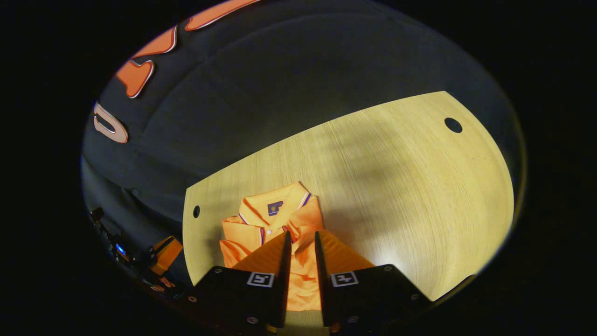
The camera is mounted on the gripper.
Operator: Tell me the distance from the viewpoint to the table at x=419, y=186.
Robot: It's about 189 mm away.
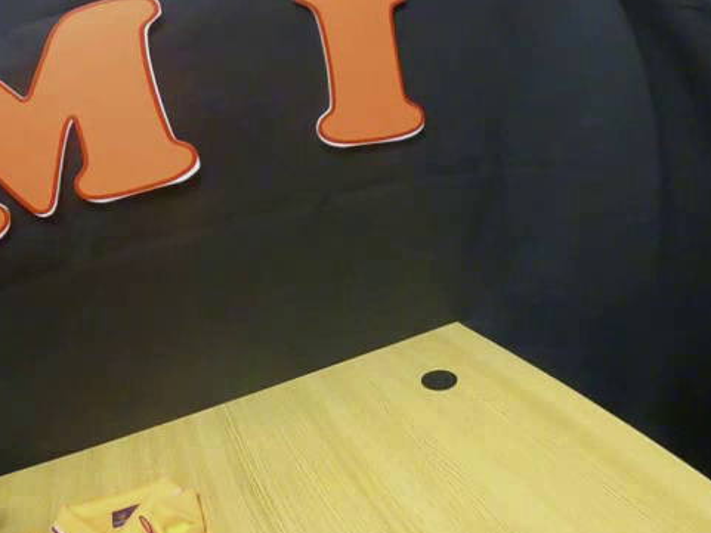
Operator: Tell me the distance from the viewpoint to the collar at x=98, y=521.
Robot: It's about 398 mm away.
